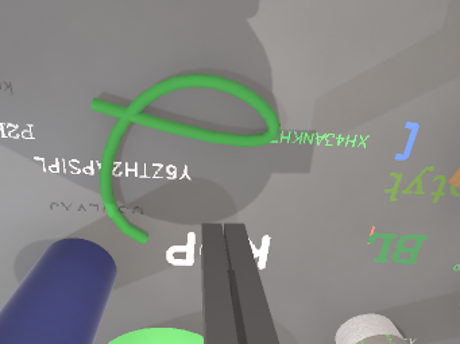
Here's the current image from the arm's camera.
[request] Please estimate how far the surface at (115, 258) lies ahead of the gripper tips along its pointing axis. Report lengths in centimeters.
[reply] ~6.1 cm
[request] What is the up/down distance the TCP must travel in the tool frame to align with the cylinder at pixel (38, 336)? Report lengths in centimeters.
[reply] down: 4.5 cm
[request] tool tip to the surface at (296, 16), in tool frame
Report lengths in centimeters.
[reply] right: 3.7 cm / up: 8.3 cm / forward: 5.8 cm
